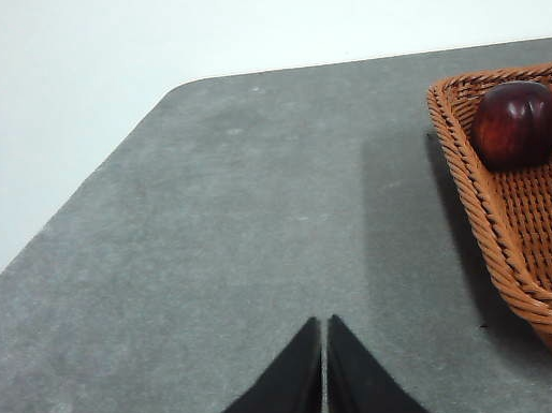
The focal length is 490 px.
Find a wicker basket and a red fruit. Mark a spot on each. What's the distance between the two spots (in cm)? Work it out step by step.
Wicker basket: at (537, 216), depth ≈ 32.3 cm
Red fruit: at (516, 127), depth ≈ 34.2 cm
Offset across the image ≈ 6.3 cm
Depth offset = 34.2 - 32.3 = 1.9 cm
Straight-line distance = sqrt(offset across the image^2 + depth offset^2) = sqrt(6.3^2 + 1.9^2) = 6.6 cm
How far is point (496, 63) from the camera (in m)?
0.617
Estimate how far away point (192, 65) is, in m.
0.709
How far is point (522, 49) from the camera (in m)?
0.648
